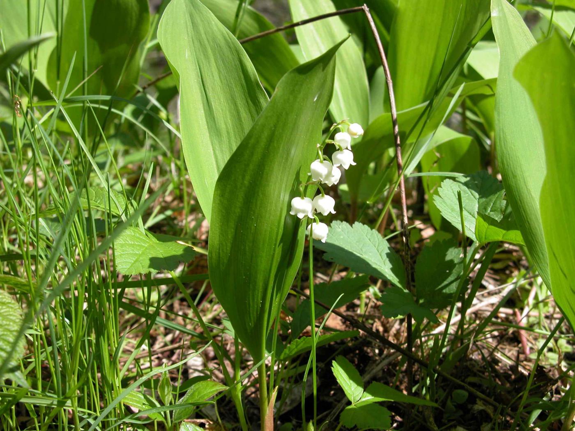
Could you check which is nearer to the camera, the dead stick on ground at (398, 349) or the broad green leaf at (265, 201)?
The broad green leaf is nearer.
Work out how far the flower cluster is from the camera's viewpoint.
Approximately 35.3 cm.
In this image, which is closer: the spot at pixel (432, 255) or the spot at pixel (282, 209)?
That would be the spot at pixel (282, 209).
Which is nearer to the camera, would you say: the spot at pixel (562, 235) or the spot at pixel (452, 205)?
The spot at pixel (562, 235) is closer to the camera.
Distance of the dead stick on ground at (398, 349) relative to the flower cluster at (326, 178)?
Roughly 13.0 cm in a straight line.
